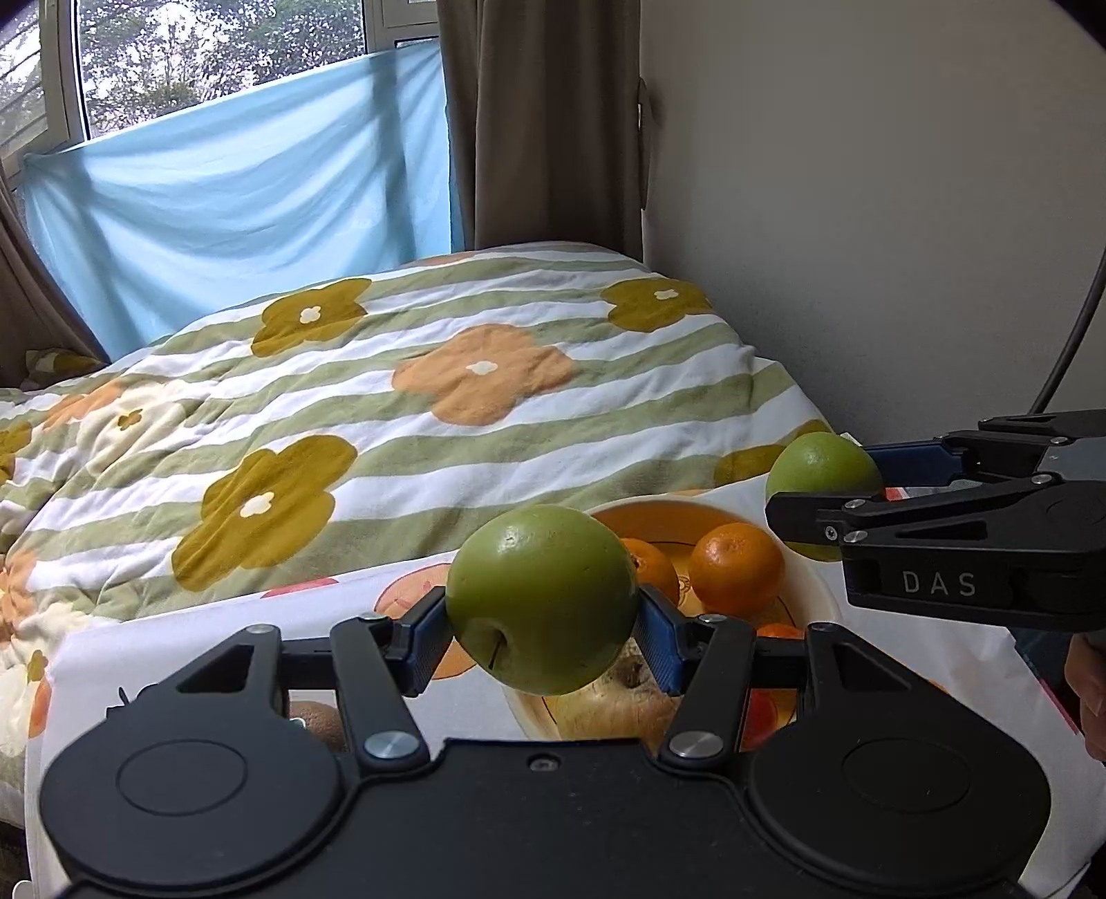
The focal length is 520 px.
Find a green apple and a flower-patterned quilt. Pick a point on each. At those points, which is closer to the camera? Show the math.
Green apple: pixel (539, 588), depth ≈ 11.8 cm
Flower-patterned quilt: pixel (354, 422), depth ≈ 73.1 cm
Depths: 11.8 < 73.1
Answer: green apple
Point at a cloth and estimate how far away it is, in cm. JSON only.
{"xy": [539, 76], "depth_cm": 99.7}
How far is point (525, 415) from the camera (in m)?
0.746
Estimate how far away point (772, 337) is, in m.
1.013
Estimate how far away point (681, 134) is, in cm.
101.9
